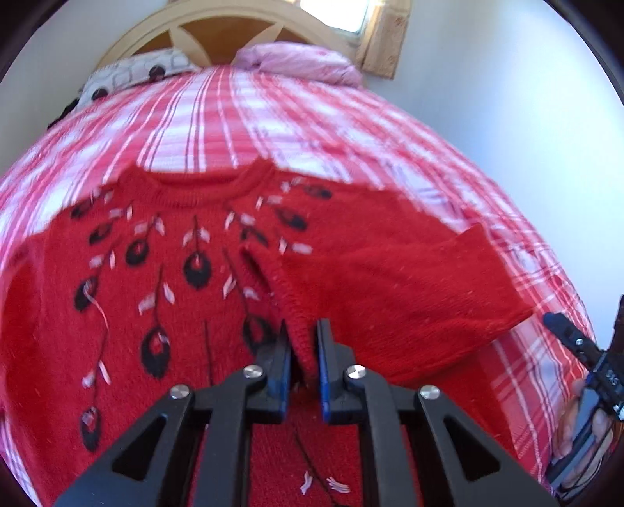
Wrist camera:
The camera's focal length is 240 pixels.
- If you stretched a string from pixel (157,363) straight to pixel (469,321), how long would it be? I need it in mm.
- 206 millimetres
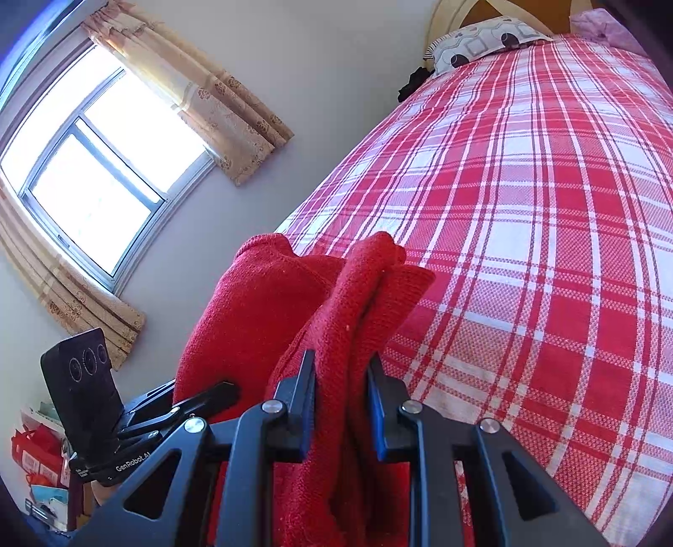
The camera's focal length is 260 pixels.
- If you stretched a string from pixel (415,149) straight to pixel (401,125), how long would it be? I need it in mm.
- 213 millimetres
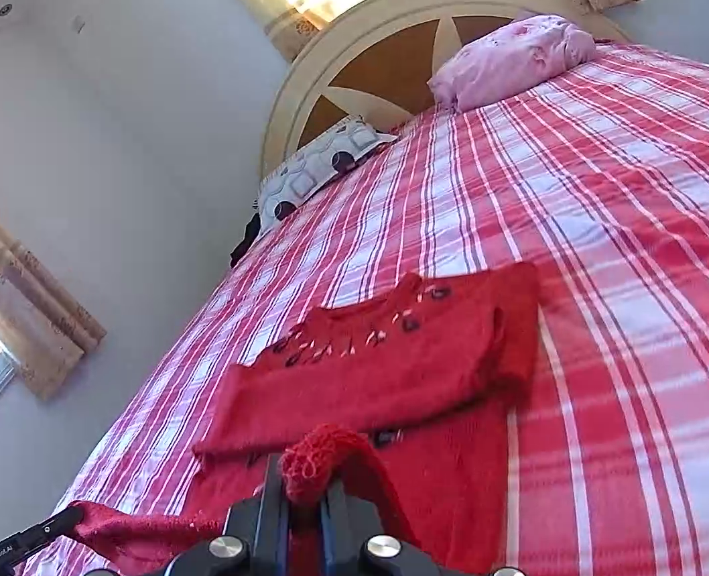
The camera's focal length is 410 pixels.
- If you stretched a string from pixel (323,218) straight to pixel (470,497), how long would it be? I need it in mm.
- 979 millimetres
